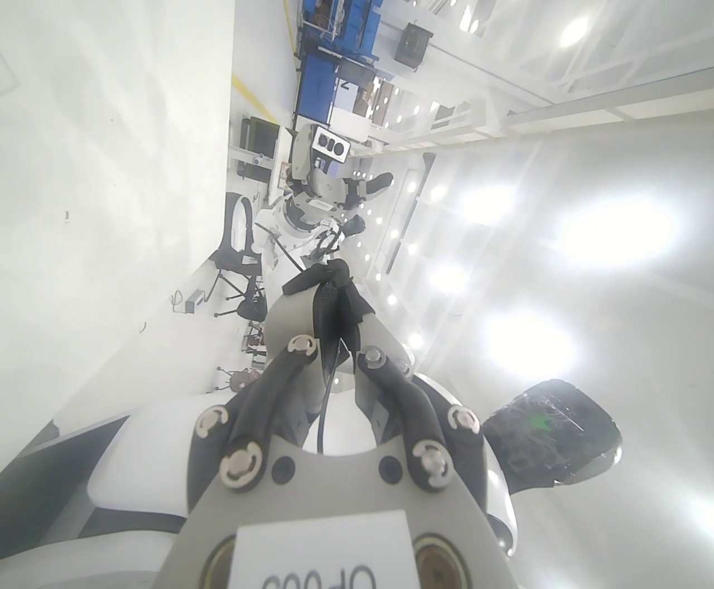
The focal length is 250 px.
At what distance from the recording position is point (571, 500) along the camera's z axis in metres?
2.87

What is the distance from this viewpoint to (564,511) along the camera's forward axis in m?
2.93

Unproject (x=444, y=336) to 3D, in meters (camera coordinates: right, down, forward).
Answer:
(1.993, 0.856, 4.904)

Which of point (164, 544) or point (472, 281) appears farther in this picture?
point (472, 281)

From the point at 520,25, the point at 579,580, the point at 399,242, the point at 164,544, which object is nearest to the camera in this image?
the point at 164,544

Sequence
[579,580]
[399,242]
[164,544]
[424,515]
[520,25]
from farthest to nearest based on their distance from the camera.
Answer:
[399,242], [520,25], [579,580], [164,544], [424,515]

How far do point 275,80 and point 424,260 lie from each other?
13.767 feet

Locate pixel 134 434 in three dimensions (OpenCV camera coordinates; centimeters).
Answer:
(-31.2, 21.2, 37.1)

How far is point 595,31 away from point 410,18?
2.55 meters

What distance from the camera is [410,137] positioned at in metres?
5.67

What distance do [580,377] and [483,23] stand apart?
5.42 metres

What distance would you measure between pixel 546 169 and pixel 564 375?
2.79 m

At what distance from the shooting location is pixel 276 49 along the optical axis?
136.94 inches

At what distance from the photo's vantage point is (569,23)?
3.30m

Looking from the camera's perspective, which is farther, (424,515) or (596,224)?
(596,224)

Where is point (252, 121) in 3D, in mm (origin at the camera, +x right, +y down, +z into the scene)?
(-983, -1844, 2685)

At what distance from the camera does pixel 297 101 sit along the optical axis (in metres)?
4.97

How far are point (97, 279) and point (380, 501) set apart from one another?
15.88 inches

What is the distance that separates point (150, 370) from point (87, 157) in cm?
223.2

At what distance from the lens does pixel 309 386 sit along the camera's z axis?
0.09 metres

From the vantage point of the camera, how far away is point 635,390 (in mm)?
2478

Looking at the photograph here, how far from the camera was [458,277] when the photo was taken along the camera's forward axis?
15.569 ft
